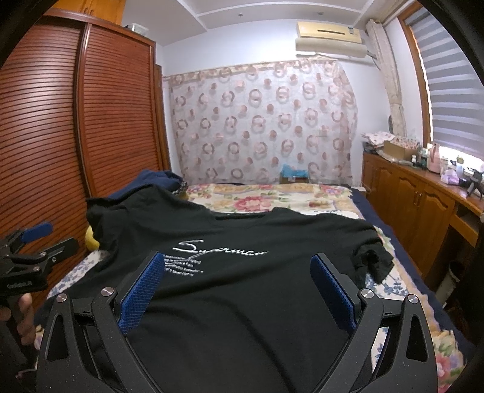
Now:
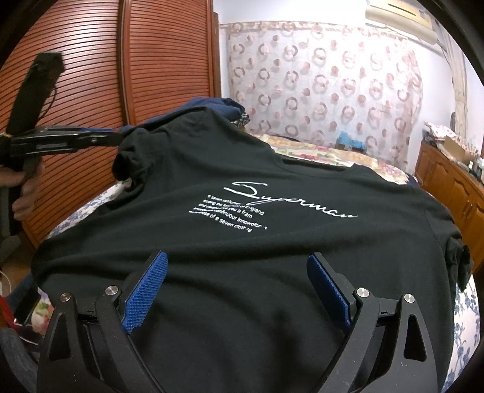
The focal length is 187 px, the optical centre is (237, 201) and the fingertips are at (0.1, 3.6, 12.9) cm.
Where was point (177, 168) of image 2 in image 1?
[138, 236]
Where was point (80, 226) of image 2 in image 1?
[77, 286]
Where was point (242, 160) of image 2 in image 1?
[183, 224]
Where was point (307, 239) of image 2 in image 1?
[227, 274]
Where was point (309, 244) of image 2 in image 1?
[232, 276]
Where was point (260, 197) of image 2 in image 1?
[198, 251]
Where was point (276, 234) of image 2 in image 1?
[209, 274]
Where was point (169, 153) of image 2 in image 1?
[130, 225]
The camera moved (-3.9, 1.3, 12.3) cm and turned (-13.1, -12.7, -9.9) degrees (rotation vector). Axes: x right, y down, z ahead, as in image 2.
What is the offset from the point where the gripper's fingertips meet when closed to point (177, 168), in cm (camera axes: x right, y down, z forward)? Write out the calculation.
Same point in image 1: (138, 236)
Lens distortion: too large to triangulate
Estimated depth ≈ 30.7 cm
Right of the camera ≈ -10.2 cm
Down from the camera ≈ -5.6 cm
Offset = (right, down, depth) - fingertips = (-10.2, -5.6, 30.7) - (0.1, 3.6, 12.9) = (-10.3, -9.2, 17.8) cm
Would closing now pinch that exact spot? no
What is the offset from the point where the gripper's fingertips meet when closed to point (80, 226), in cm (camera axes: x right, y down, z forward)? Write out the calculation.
Same point in image 1: (77, 286)
Lens distortion: too large to triangulate
Estimated depth ≈ 20.2 cm
Right of the camera ≈ -23.2 cm
Down from the camera ≈ 3.8 cm
Offset = (right, down, depth) - fingertips = (-23.2, 3.8, 20.2) - (0.1, 3.6, 12.9) = (-23.3, 0.2, 7.3) cm
Would closing now pinch that exact spot? no
